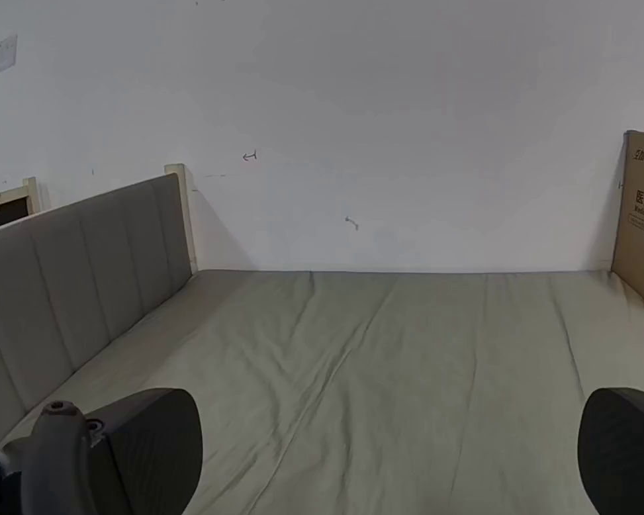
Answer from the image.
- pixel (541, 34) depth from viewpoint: 87 centimetres.
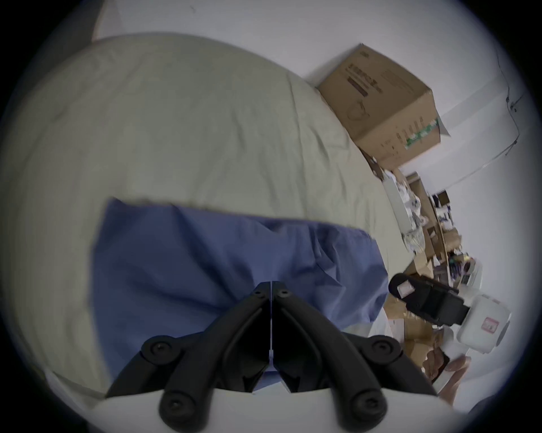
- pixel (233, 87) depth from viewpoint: 28 centimetres.
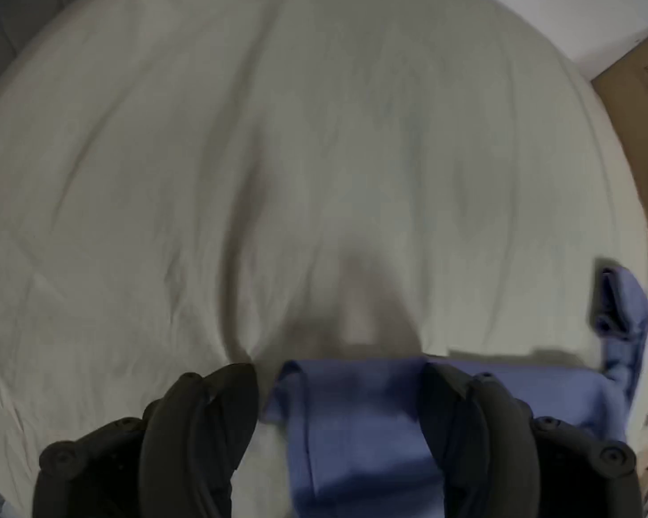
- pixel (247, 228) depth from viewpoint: 11 centimetres.
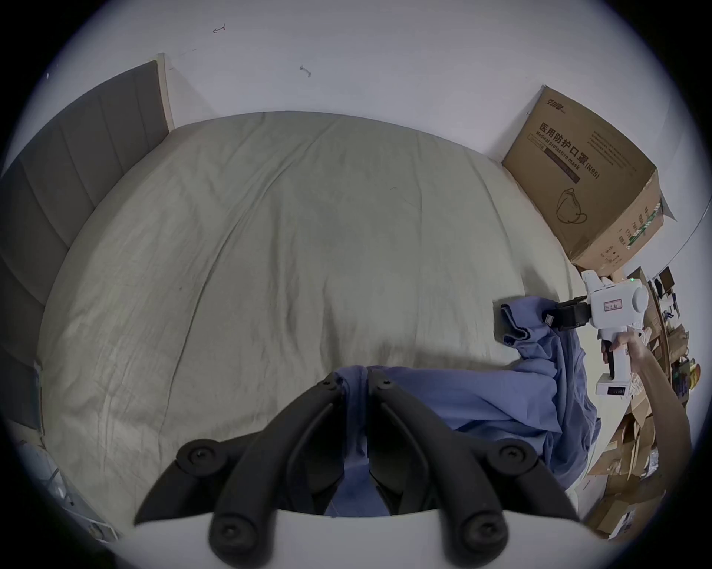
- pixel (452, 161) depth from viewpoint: 54 centimetres.
